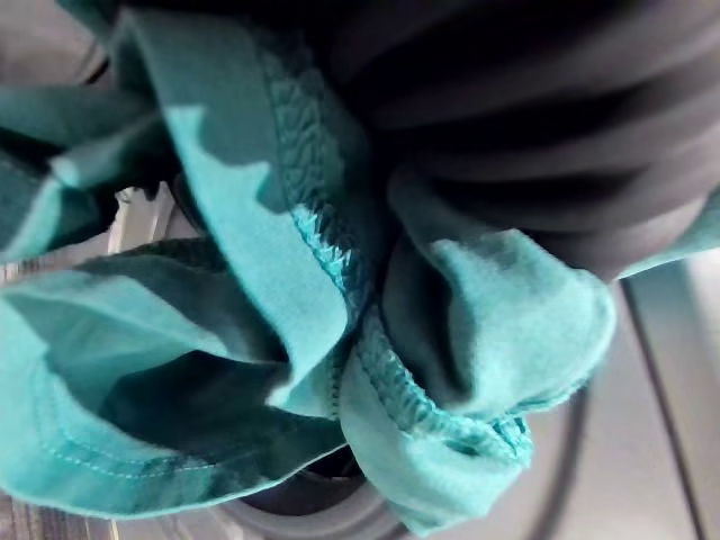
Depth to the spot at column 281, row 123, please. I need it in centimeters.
Maybe 6.4 centimeters.
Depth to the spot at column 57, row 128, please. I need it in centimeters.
Maybe 7.0 centimeters.
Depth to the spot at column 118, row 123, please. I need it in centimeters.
Maybe 7.1 centimeters.
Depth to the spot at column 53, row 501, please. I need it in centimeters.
Maybe 8.2 centimeters.
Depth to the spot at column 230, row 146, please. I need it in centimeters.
Maybe 6.4 centimeters.
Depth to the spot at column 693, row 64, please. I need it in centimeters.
Maybe 4.2 centimeters.
